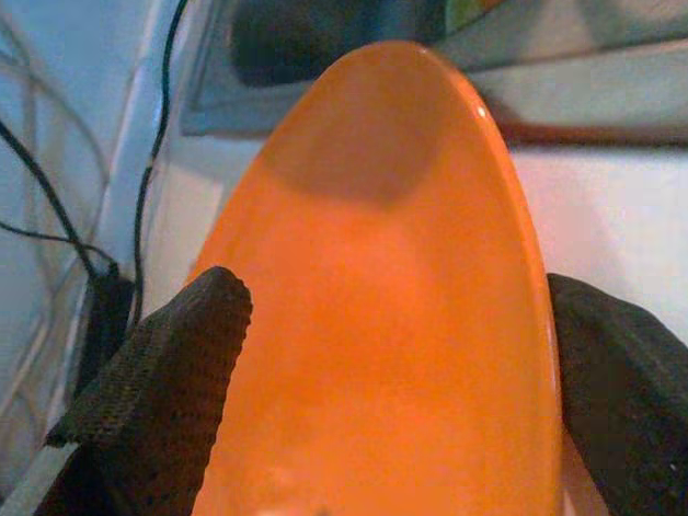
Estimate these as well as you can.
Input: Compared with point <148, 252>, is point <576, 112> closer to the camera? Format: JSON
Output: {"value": true}
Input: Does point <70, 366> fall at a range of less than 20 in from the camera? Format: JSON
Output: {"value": true}
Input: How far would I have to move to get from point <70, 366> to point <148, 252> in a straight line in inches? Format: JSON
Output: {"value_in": 5.5}
